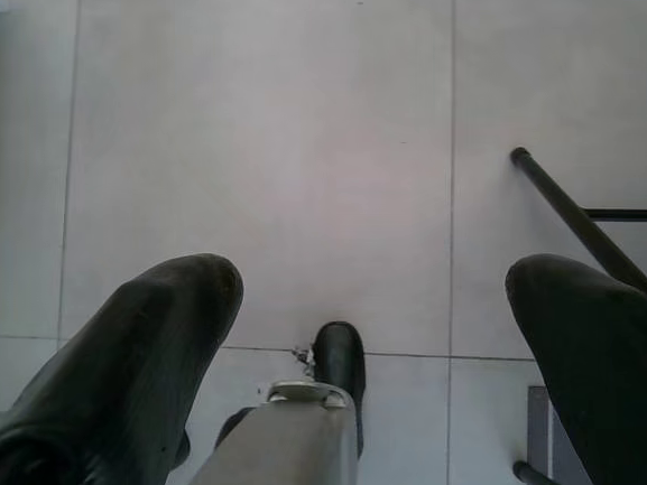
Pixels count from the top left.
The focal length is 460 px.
**Question:** Tell me if the spot at (92, 130) is nearer to the camera than 380 millimeters. Write 1 for yes and 0 for no.
**Answer:** 0

**Question:** Checking: how far is the spot at (183, 398) from my camera right now?
**Answer:** Approximately 79 millimeters.

**Question:** Tell me the distance between the camera and the spot at (163, 338).
**Answer:** I'd say 69 millimeters.

**Question:** Is the spot at (153, 280) nearer the camera than the spot at (118, 8) is? Write 1 for yes and 0 for no.
**Answer:** 1

**Question:** The spot at (416, 366) is how far from the camera?
**Answer:** Maybe 640 millimeters.

**Question:** depth from camera for the spot at (496, 252)
**Answer:** Estimated at 630 millimeters.

